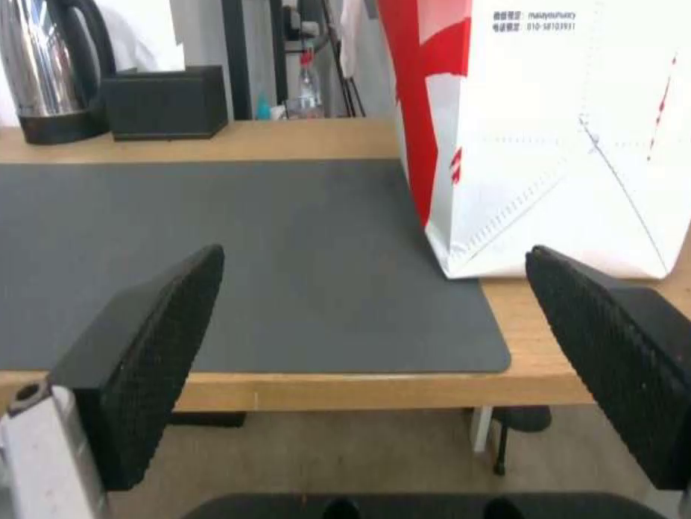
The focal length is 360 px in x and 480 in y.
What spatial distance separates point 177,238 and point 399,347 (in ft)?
0.875

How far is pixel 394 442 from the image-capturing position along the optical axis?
125.6cm

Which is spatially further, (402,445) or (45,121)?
(402,445)

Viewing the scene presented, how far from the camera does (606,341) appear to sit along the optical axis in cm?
8.7

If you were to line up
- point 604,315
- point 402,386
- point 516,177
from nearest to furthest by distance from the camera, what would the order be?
point 604,315, point 402,386, point 516,177

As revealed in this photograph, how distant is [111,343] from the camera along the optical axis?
2.99 inches

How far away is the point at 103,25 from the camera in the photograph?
69.8 cm

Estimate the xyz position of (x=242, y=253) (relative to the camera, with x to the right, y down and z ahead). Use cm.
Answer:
(-10.4, -0.5, 36.0)

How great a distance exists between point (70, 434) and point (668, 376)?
0.113 m

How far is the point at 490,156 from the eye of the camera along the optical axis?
10.89 inches

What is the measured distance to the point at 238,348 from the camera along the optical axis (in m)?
0.252

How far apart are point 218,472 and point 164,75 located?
2.993 ft

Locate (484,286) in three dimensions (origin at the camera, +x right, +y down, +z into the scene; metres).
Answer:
(0.116, 0.017, 0.305)

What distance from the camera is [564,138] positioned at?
269 mm

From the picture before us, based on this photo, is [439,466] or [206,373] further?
[439,466]

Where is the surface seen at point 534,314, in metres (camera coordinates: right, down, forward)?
(0.145, 0.031, 0.278)

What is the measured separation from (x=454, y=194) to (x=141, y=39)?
2.640 feet

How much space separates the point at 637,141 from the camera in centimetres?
26.6

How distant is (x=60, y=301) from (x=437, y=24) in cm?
35.2

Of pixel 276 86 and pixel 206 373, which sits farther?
pixel 276 86

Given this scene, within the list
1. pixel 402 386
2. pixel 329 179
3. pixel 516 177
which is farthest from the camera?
pixel 329 179

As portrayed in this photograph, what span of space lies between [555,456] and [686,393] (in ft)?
4.644

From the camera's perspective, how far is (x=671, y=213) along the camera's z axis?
11.19 inches
